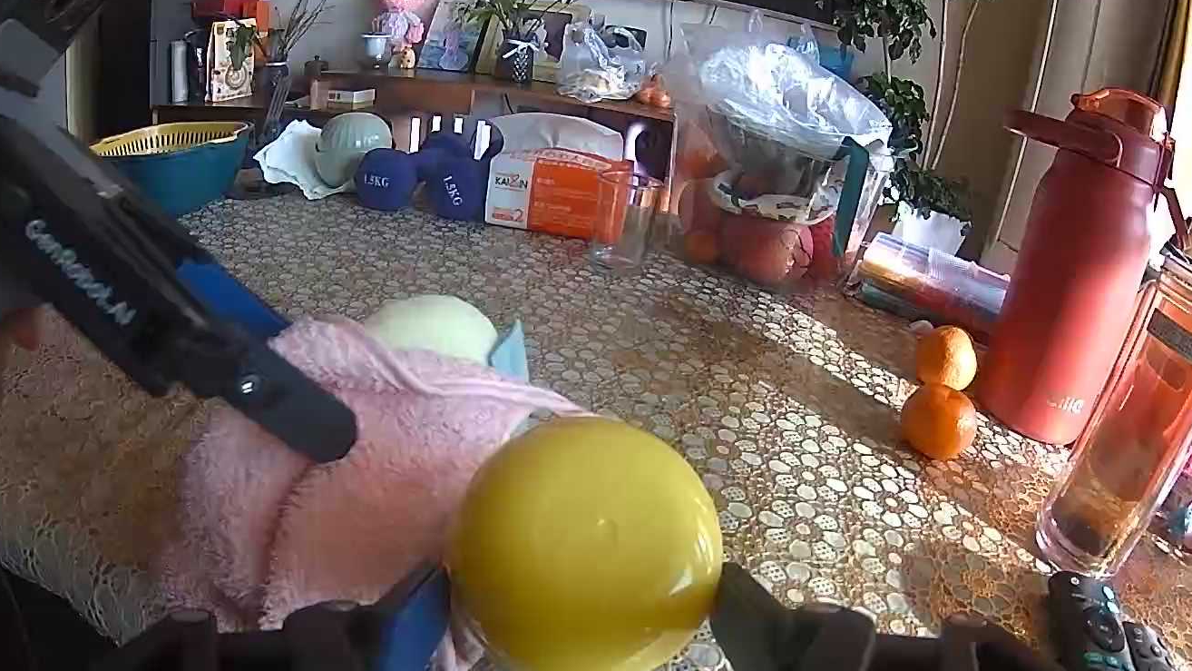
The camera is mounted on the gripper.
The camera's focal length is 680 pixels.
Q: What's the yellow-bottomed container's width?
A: 5.3 cm.
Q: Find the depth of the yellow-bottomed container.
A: 12.3 cm.
